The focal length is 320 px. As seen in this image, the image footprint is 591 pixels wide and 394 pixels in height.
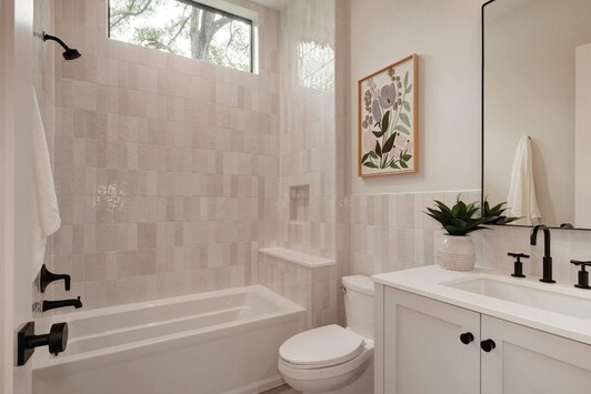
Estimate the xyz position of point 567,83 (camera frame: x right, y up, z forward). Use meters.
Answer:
(1.09, 0.45, 1.26)

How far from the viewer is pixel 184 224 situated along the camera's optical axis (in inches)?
104

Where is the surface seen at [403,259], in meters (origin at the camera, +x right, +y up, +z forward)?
(0.66, -0.38, 1.89)

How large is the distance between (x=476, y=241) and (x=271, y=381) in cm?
159

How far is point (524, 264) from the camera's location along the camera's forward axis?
136 centimetres

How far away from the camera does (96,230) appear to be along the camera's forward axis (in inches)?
91.8

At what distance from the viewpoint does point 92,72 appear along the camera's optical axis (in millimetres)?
2350

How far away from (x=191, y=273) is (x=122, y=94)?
1.50 m

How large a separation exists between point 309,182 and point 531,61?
1.63m

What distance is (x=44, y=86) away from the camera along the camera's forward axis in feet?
6.32

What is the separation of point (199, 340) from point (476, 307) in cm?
156

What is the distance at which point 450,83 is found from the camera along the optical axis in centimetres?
171

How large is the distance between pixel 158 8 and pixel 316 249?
2.40 m

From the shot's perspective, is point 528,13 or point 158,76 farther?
point 158,76

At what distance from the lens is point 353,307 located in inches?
75.1

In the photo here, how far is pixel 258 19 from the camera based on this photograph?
303 centimetres

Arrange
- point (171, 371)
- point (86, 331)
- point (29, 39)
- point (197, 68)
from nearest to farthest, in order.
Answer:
point (29, 39), point (171, 371), point (86, 331), point (197, 68)

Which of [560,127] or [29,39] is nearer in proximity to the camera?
[29,39]

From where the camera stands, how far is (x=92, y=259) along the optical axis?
232cm

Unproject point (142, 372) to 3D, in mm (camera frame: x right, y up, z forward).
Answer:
(-855, -985, 1746)

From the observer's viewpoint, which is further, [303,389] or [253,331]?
[253,331]

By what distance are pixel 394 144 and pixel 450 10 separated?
2.49 ft

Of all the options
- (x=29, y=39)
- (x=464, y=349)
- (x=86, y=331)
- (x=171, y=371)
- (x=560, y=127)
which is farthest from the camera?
(x=86, y=331)
